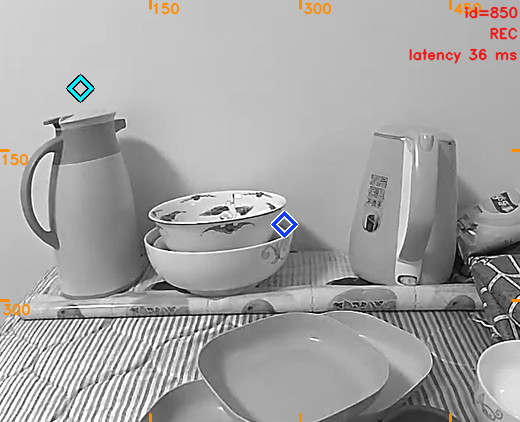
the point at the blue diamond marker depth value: 64.4 cm
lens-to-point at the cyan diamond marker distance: 67.2 cm
